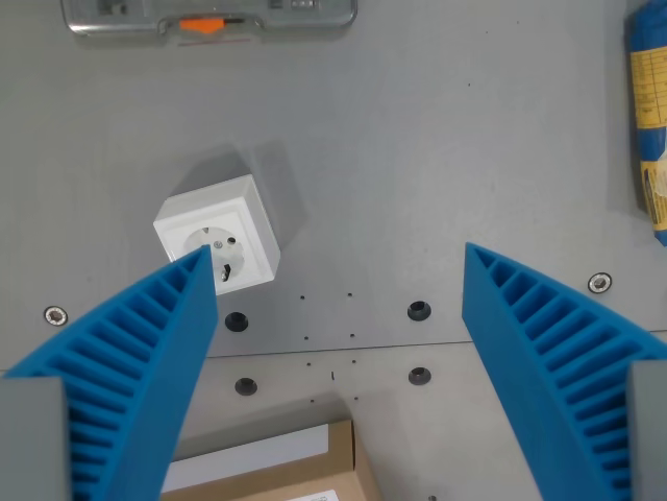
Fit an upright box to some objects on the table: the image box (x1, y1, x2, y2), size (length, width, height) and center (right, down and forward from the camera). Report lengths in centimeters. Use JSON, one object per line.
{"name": "white power socket", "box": [154, 174, 280, 295], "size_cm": [6.4, 6.1, 5.0], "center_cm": [-7.5, -1.2, 42.4]}

